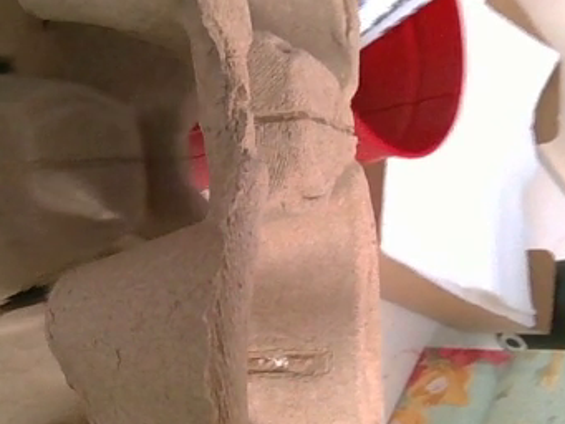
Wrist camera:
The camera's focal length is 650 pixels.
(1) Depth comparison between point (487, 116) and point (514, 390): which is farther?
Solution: point (487, 116)
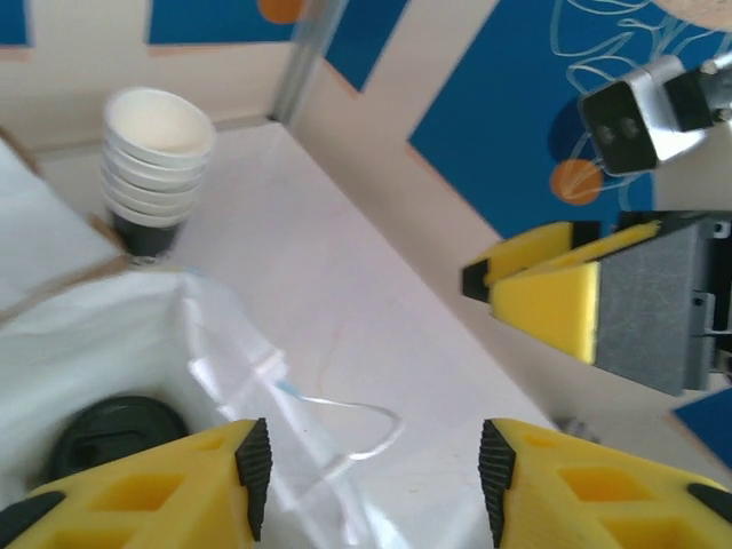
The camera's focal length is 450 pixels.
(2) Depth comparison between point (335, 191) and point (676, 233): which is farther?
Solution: point (335, 191)
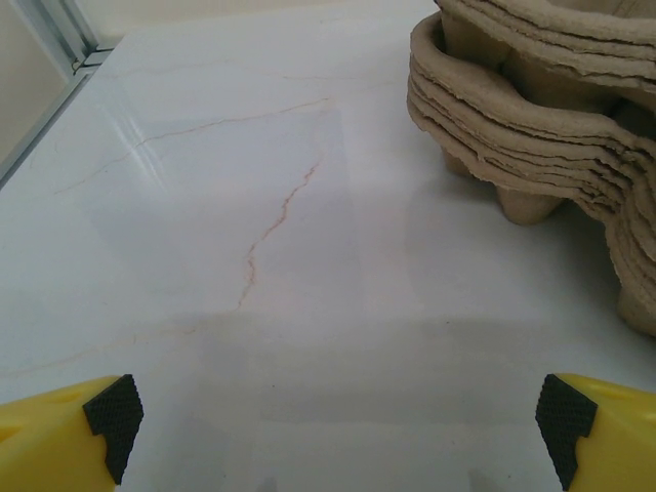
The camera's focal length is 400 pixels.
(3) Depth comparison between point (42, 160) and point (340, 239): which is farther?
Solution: point (42, 160)
